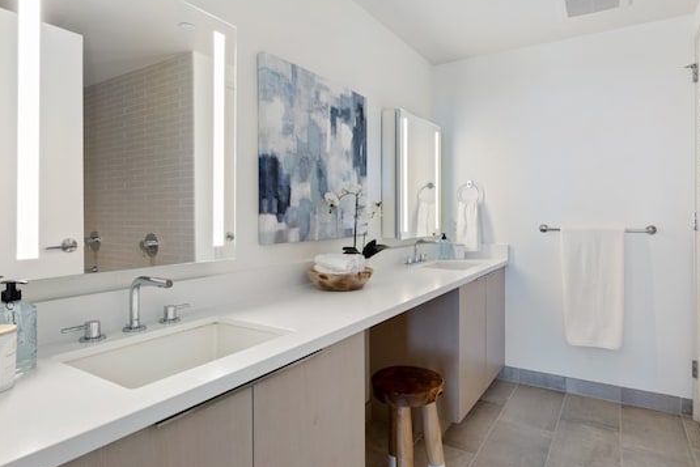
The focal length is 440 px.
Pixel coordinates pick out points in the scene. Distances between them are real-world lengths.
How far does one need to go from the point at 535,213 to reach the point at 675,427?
54.5 inches

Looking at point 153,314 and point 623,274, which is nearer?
point 153,314

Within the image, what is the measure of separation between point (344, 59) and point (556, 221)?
5.50 feet

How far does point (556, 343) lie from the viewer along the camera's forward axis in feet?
9.19

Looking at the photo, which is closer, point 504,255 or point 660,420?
point 660,420

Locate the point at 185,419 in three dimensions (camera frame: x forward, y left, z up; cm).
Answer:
(89, 32, -36)

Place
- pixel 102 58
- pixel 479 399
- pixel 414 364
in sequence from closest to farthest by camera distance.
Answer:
1. pixel 102 58
2. pixel 414 364
3. pixel 479 399

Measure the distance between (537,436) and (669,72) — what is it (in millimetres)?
2156

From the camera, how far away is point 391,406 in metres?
1.74

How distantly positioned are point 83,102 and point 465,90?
2.54 meters

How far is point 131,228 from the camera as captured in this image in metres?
1.34

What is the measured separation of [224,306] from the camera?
1589mm

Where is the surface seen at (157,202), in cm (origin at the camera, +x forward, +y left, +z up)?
(143, 61, 10)

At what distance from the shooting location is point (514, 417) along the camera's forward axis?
2.44 metres

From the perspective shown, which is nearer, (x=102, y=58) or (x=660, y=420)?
(x=102, y=58)

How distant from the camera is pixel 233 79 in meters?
1.63

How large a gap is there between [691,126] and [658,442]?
5.57 feet

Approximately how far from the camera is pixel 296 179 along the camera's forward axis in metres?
1.91

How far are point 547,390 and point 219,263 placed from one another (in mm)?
2297

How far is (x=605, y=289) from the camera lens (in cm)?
258

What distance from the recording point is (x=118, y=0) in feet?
4.30

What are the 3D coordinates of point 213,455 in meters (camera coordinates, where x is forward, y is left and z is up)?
(0.94, 0.28, -0.46)

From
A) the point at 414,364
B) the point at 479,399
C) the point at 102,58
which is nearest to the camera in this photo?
the point at 102,58
